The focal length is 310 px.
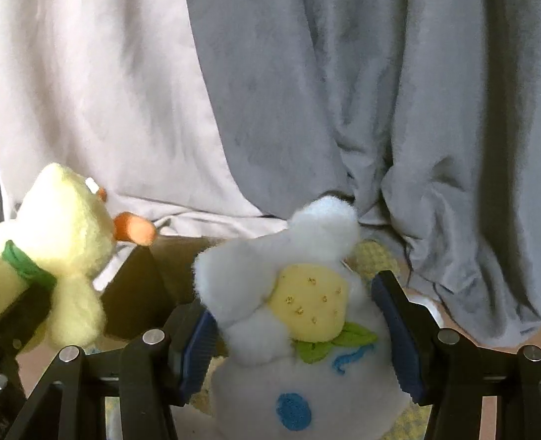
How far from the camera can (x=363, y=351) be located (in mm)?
86

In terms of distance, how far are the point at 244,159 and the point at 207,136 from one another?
70 millimetres

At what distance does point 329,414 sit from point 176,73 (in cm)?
44.9

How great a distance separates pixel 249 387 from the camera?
0.273ft

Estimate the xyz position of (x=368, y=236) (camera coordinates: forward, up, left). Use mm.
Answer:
(539, -31, -179)

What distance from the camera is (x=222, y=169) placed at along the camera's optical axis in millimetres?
492

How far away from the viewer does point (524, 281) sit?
28.3cm

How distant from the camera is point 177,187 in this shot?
0.452 meters

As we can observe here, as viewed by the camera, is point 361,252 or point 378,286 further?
point 361,252

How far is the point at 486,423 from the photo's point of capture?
22.8 cm

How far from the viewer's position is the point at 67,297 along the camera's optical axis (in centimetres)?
12.8

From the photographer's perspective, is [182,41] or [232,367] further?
[182,41]

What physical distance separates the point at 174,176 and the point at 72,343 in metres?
0.343

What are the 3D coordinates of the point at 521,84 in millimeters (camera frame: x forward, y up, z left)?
(218, 140, -264)

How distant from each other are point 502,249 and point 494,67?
0.261 meters

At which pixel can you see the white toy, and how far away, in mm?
[296, 378], 83 mm

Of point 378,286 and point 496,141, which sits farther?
point 496,141

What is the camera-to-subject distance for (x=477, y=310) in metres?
0.343
